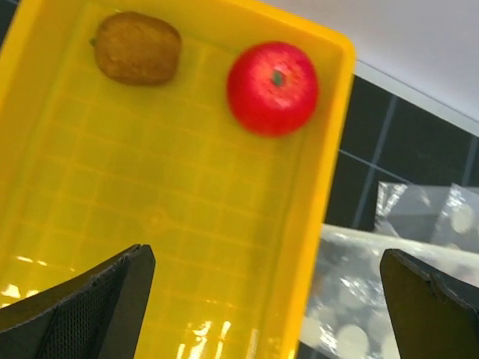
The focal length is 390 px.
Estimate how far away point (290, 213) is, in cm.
34.3
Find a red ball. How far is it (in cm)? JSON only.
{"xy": [273, 87], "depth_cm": 29.8}
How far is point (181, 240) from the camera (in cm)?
33.0
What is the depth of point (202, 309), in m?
0.33
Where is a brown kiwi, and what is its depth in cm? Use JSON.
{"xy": [135, 48], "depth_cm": 30.1}
